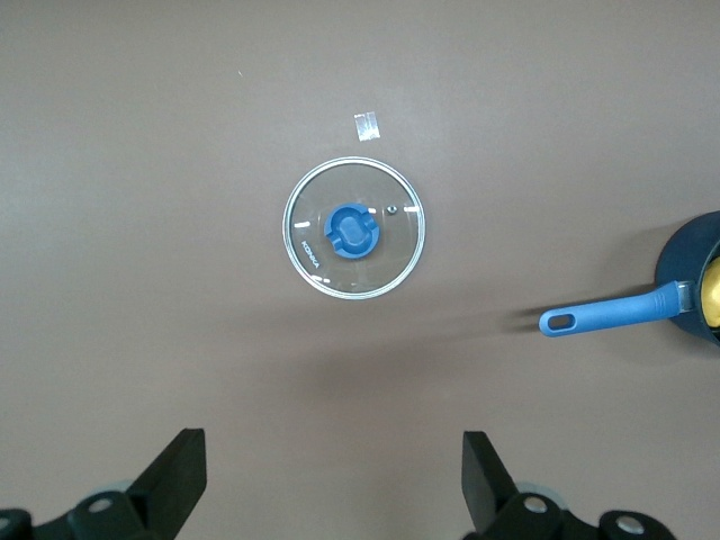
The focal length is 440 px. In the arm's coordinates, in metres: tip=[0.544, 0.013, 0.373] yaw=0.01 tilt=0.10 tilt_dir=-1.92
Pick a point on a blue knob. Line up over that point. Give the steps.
Blue knob: pixel (351, 227)
Where the gripper would land: (366, 270)
Offset right in the picture ≈ -0.013 m
Offset up in the picture ≈ 0.056 m
Picture right, in the arm's axes = (cos(yaw), sin(yaw)) = (cos(0.01), sin(0.01)) = (1.000, 0.010)
Picture up, in the arm's axes = (-sin(yaw), cos(yaw)) = (-0.010, 1.000)
Move = offset right × picture right + offset up × picture up = -0.013 × (1.000, 0.010) + 0.056 × (-0.010, 1.000) = (-0.014, 0.056) m
New position = tip + move = (0.544, 0.013) + (-0.014, 0.056) = (0.530, 0.069) m
Distance to move = √((-0.014)² + 0.056²) = 0.058 m
Lined up to begin with (within 0.02 m)? 0.058 ≥ 0.02, so no
